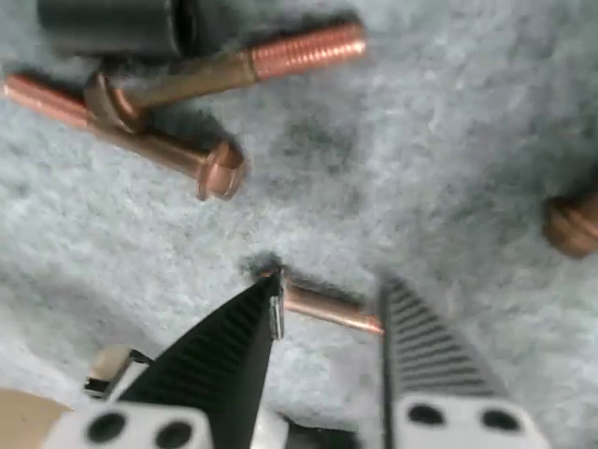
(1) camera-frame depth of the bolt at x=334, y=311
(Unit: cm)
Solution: That's 16.5 centimeters.
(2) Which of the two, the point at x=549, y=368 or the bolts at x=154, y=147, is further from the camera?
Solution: the point at x=549, y=368
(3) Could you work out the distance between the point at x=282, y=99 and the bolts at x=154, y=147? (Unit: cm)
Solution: Close to 4.3 centimeters.
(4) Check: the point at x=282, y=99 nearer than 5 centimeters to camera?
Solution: No.
